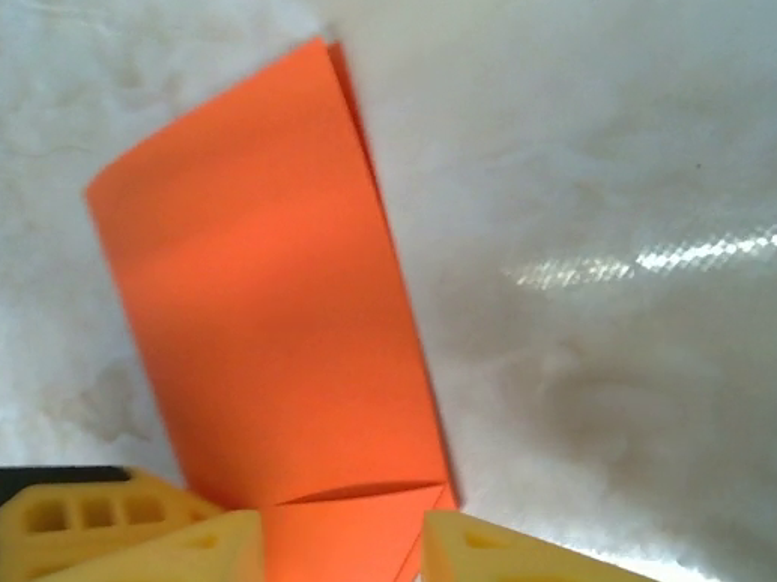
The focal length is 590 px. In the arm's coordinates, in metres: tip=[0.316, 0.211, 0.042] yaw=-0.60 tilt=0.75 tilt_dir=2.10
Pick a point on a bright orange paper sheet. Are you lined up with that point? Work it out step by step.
Bright orange paper sheet: at (241, 221)
Where the gripper would land if lowered straight down: (455, 467)
Offset right in the image: about -0.059 m
Offset up in the image: about 0.049 m
Image right, in the arm's axes = (cos(yaw), sin(yaw)) = (cos(-0.60), sin(-0.60)) = (0.825, -0.565)
Image up, in the arm's axes = (-sin(yaw), cos(yaw)) = (0.565, 0.825)
Move = offset right * image right + offset up * image up = -0.059 * (0.825, -0.565) + 0.049 * (0.565, 0.825) = (-0.021, 0.074) m
Goal = tip + move = (0.316, 0.211) + (-0.021, 0.074) = (0.295, 0.285) m
Distance to move = sqrt((-0.021)^2 + 0.074^2) = 0.077 m
Lined up (within 0.02 m)? 0.077 >= 0.02, so no
